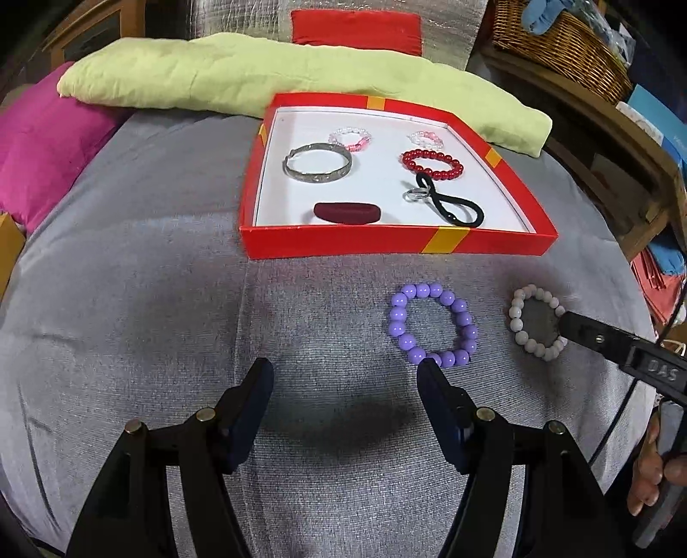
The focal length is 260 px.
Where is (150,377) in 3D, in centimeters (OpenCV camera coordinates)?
(-10.7, 4.6, 11.2)

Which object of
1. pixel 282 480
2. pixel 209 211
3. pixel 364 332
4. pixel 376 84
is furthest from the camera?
pixel 376 84

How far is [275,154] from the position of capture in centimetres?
22.6

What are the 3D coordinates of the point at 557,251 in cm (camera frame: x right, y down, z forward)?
(23.8, -4.8, 21.7)

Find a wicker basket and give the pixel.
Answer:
(558,38)

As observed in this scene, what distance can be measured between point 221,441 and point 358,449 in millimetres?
71

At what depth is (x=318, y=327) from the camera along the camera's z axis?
0.468ft

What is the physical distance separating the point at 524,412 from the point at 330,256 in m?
0.164

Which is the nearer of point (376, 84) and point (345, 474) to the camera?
point (345, 474)

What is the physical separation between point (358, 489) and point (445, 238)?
0.160 metres

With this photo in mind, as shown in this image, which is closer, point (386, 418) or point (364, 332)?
point (386, 418)

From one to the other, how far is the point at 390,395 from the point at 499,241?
14.2 cm

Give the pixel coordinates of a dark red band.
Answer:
(347, 213)

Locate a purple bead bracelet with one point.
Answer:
(433,329)

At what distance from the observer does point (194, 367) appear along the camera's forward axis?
0.396 feet

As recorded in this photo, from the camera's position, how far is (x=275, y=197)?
0.636 feet

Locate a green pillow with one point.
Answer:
[257, 72]

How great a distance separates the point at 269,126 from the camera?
23.7cm

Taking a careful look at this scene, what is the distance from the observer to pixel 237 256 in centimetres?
16.3

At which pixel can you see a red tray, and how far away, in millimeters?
(386, 245), 169 millimeters

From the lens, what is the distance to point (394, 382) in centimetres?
13.1

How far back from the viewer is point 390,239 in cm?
16.3

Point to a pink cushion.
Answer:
(38,155)
